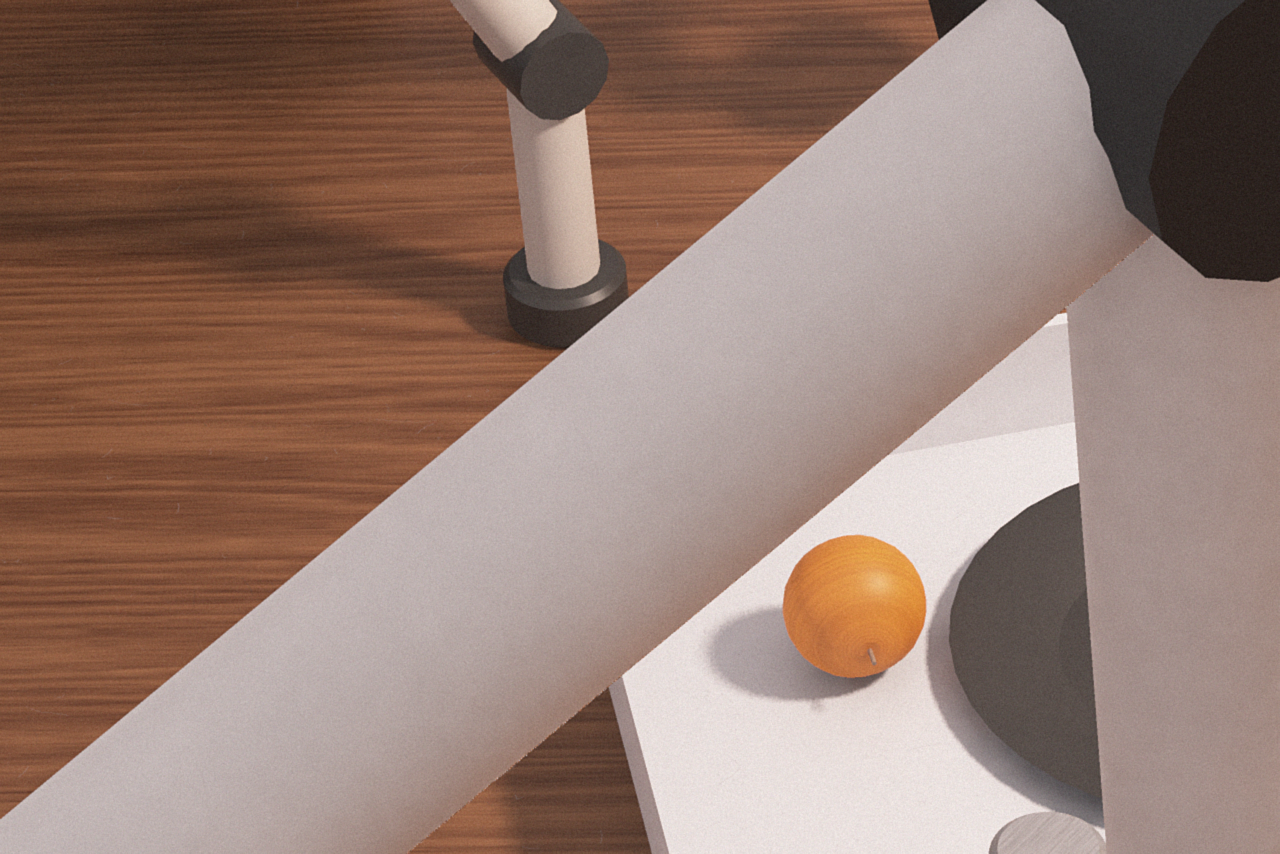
more distant: the point at x=1114, y=611 or the point at x=49, y=1 = point at x=49, y=1
more distant: the point at x=1191, y=545 or the point at x=1238, y=43 = point at x=1191, y=545
range the point at x=1105, y=241 to the point at x=1271, y=36 (cm) = 7
direct distance the point at x=1238, y=43–the point at x=1191, y=545 (cm) = 19
the point at x=1130, y=344 depth (from camera) (cm) = 97
measured depth of the point at x=1271, y=36 (cm) = 87
the point at x=49, y=1 ↔ the point at x=1114, y=611 distance (cm) = 154
the point at x=1105, y=241 range from camera (cm) = 91
